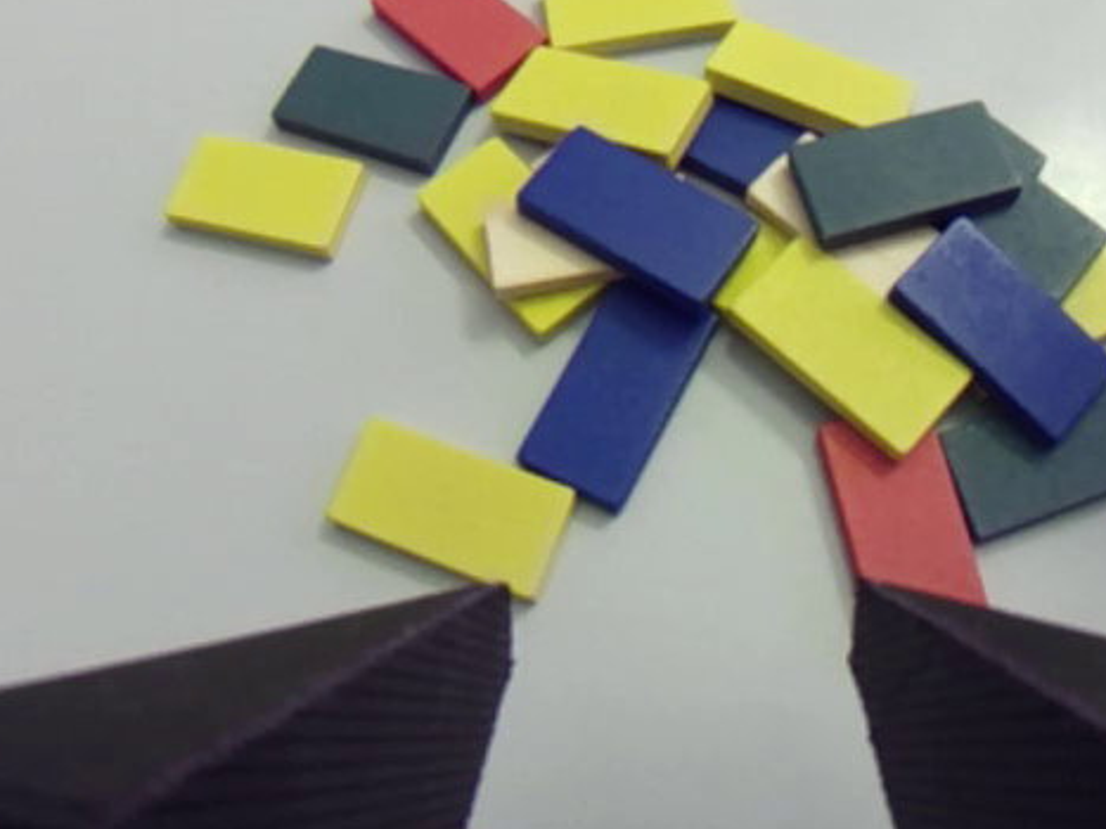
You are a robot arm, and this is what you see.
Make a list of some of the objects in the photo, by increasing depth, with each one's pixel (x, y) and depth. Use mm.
- red rectangular block: [903, 524]; 186 mm
- yellow rectangular block: [481, 519]; 188 mm
- yellow rectangular block: [808, 311]; 196 mm
- blue rectangular block: [612, 401]; 196 mm
- blue rectangular block: [661, 230]; 199 mm
- yellow rectangular block: [650, 110]; 215 mm
- yellow rectangular block: [458, 200]; 215 mm
- yellow rectangular block: [297, 200]; 216 mm
- blue rectangular block: [735, 143]; 217 mm
- yellow rectangular block: [794, 79]; 218 mm

